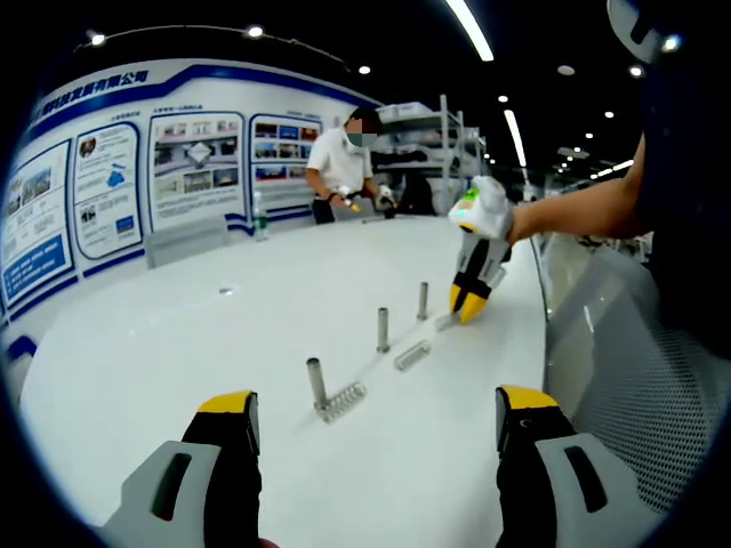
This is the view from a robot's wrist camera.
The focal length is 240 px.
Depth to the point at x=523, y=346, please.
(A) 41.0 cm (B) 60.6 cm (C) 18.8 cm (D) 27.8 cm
(D)

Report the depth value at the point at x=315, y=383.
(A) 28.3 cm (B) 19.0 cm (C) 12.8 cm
(B)

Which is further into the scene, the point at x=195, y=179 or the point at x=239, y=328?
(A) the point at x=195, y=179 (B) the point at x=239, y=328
(A)

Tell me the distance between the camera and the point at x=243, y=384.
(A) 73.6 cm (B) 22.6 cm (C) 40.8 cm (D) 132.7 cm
(B)

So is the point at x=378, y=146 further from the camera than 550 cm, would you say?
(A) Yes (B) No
(B)

